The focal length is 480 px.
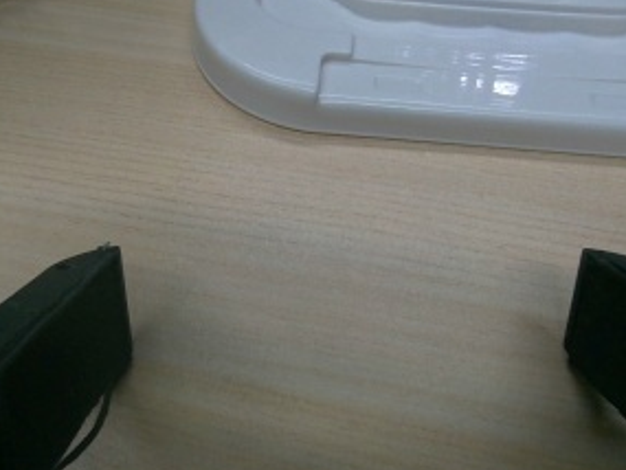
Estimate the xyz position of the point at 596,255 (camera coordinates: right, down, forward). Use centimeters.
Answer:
(4.7, 0.3, 8.0)

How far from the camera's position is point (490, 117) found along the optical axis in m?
0.116

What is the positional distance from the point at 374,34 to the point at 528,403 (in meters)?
0.099

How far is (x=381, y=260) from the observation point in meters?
0.107

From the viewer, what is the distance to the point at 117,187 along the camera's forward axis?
0.115m

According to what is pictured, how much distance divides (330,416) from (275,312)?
0.023 m

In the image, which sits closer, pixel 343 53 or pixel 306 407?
pixel 306 407

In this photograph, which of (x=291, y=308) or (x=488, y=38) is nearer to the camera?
(x=291, y=308)

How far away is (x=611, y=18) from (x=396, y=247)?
89 mm

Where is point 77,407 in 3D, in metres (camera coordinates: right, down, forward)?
(-0.032, 0.023, 0.063)

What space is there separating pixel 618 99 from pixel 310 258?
8.5 centimetres

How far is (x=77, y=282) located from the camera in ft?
0.212

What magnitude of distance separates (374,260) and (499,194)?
36mm

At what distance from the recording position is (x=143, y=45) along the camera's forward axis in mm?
138

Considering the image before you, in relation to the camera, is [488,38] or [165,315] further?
[488,38]

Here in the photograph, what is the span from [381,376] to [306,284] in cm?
2.5

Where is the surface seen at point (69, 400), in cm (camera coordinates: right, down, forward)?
(-3.2, 2.1, 6.1)

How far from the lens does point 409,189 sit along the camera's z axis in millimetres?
116

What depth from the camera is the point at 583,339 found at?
0.082 meters

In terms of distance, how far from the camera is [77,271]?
6.7 cm

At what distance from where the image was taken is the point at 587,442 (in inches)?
3.54
